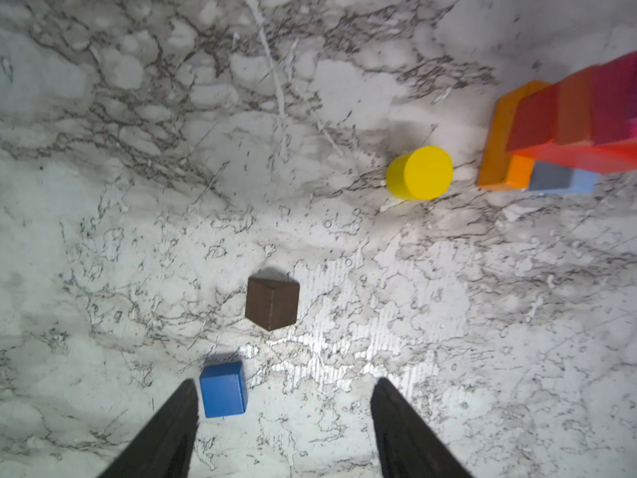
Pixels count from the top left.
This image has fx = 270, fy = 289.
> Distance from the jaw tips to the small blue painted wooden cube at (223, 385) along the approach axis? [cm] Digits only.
7
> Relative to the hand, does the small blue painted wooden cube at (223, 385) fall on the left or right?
left
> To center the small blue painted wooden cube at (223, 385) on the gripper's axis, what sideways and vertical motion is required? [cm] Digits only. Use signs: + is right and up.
[-4, -9]
